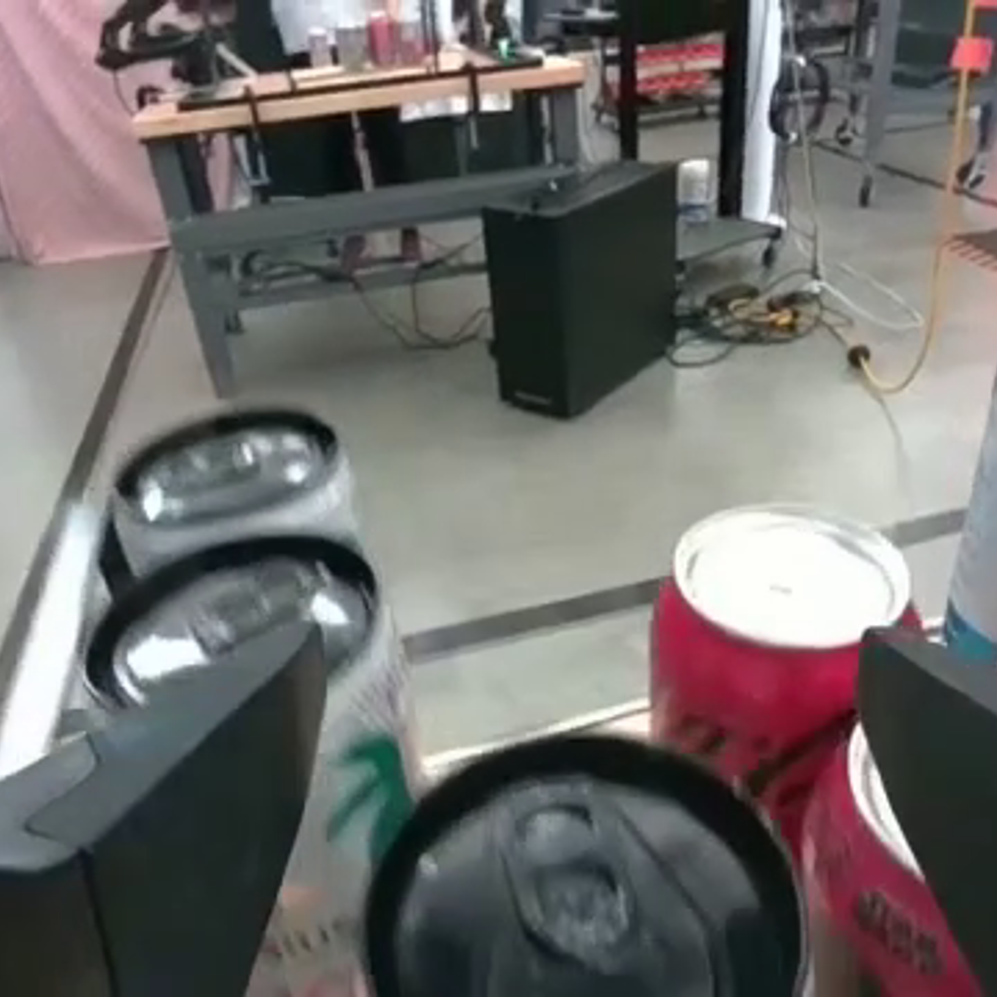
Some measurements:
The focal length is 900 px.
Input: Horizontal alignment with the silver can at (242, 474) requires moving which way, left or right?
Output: Relative to the end effector, the silver can at (242, 474) falls on the left.
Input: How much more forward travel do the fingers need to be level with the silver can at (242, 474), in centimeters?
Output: The axial distance from the jaws to the silver can at (242, 474) is 9.7 centimeters.
